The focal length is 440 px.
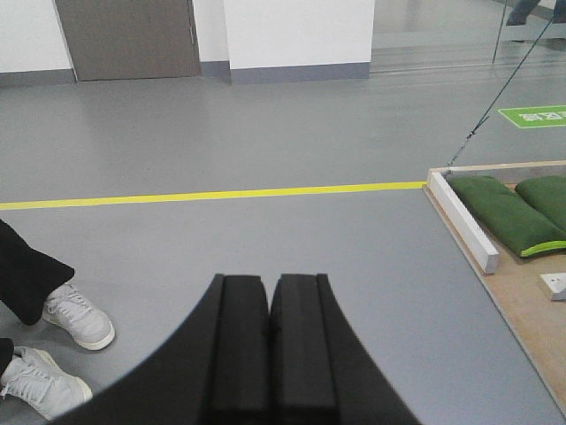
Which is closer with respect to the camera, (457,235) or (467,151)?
(457,235)

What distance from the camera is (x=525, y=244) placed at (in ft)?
4.342

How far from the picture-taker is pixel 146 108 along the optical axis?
2694 millimetres

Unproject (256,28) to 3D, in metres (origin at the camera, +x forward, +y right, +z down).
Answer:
(2.792, -0.096, -1.052)

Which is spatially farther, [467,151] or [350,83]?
[350,83]

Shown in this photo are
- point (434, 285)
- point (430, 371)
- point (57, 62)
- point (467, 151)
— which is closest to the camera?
point (430, 371)

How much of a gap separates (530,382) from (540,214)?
1.942ft

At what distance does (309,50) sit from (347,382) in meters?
2.949

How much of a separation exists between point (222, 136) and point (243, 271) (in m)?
1.074

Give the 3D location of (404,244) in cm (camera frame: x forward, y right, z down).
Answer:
(146.6, 44.8, 17.1)

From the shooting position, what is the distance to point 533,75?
279.3cm

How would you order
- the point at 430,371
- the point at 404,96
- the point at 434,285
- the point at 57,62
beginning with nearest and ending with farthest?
the point at 430,371 → the point at 434,285 → the point at 404,96 → the point at 57,62

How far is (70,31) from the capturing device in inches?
119.15

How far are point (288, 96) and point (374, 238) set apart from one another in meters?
1.465

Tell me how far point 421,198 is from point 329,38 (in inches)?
60.40

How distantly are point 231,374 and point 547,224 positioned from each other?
60.33 inches

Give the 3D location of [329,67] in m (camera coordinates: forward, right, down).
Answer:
(2.916, 0.389, -0.840)

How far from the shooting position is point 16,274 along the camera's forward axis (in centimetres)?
104.5

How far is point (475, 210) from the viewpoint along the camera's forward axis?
4.976ft

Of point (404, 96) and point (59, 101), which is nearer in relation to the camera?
point (404, 96)

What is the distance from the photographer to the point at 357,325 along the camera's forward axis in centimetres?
118.6

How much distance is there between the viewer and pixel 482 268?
132.0 centimetres

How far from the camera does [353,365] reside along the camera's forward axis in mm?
91
